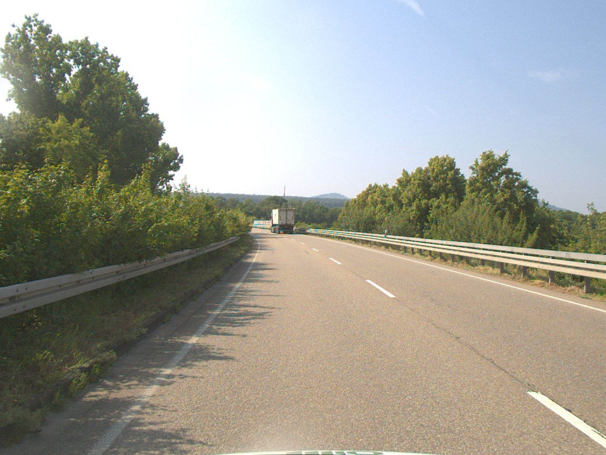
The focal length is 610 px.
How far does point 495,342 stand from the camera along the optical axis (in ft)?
26.4

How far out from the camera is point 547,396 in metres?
5.61

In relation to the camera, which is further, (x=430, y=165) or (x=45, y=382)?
(x=430, y=165)

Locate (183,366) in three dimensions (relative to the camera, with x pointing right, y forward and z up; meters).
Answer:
(-1.31, 6.70, -1.45)

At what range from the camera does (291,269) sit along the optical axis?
70.5 feet

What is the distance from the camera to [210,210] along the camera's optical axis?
22.6 metres

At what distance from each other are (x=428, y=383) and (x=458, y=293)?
324 inches

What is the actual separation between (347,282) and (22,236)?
10447 millimetres

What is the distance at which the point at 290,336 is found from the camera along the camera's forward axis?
8.47 metres

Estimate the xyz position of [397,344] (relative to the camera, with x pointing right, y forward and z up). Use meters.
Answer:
(1.22, 7.95, -1.45)

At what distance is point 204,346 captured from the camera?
25.8 ft

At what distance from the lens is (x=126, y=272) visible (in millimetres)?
10897

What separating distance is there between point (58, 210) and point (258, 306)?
4643 mm

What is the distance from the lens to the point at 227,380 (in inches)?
240

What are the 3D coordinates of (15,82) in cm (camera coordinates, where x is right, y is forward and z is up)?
(-3622, 7691, 1738)

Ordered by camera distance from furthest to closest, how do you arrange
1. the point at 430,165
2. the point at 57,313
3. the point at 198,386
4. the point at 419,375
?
the point at 430,165 > the point at 57,313 > the point at 419,375 > the point at 198,386

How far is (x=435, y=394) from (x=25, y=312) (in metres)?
4.83

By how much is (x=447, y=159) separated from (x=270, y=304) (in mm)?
53140

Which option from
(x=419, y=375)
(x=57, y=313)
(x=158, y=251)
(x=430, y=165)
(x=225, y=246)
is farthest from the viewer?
(x=430, y=165)

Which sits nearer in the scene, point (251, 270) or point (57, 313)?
point (57, 313)

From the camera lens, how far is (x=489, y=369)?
21.8 ft

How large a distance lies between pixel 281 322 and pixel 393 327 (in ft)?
5.83

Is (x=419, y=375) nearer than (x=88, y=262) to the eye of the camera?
Yes
